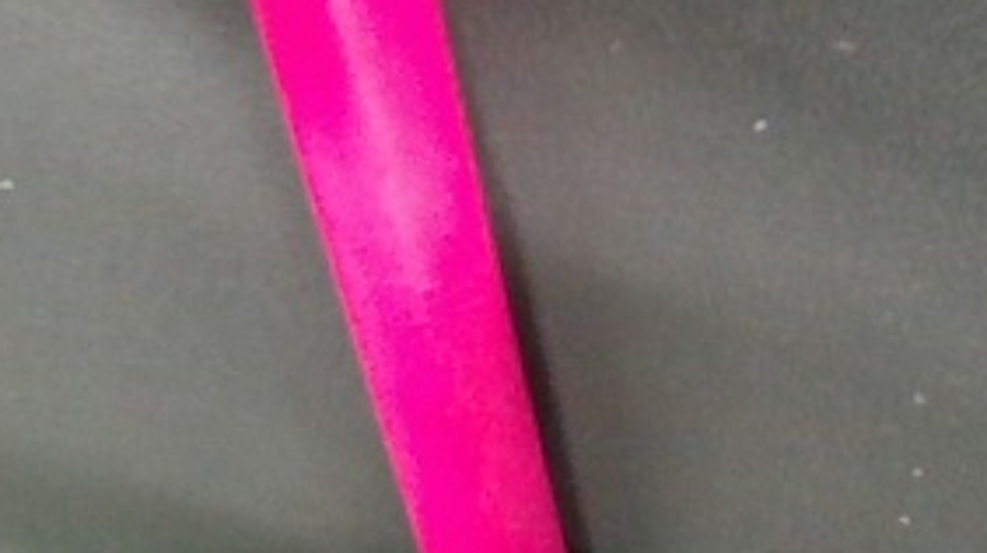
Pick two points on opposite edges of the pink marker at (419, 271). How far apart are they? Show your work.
Real size ≈ 1.5 cm
Edge pixels: (337, 297), (498, 247)
Apparent size = sqrt((498 - 337)^2 + (297 - 247)^2) = 169 px
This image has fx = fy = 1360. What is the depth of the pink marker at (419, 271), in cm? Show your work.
Distance from the camera = focal length * real size / apparent size = 1360 * 1.5 / 169 = 12.1 cm
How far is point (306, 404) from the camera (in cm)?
14.4
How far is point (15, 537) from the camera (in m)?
0.160
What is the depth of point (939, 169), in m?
0.121
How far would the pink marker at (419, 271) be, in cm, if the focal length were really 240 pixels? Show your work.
Distance from the camera = focal length * real size / apparent size = 240 * 1.5 / 169 = 2.1 cm
